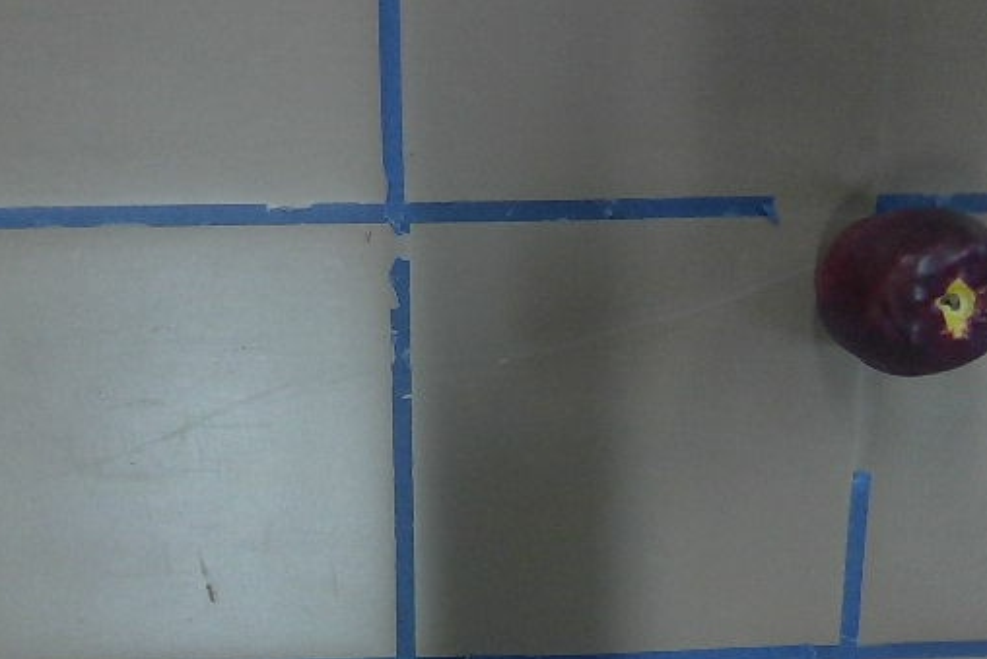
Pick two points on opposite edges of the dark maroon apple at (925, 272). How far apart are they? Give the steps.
Physical size ≈ 7.5 cm
Edge pixels: (866, 362), (964, 215)
Apparent size = sqrt((964 - 866)^2 + (362 - 215)^2) = 177 px
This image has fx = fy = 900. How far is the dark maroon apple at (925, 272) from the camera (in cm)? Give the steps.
Depth = focal length * physical size / apparent size = 900 * 7.5 / 177 = 38.1 cm
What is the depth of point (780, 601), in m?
0.482
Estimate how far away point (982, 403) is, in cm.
46.4
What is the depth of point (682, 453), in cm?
46.4
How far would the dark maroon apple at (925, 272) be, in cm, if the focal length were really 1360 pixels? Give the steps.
Depth = focal length * physical size / apparent size = 1360 * 7.5 / 177 = 57.6 cm
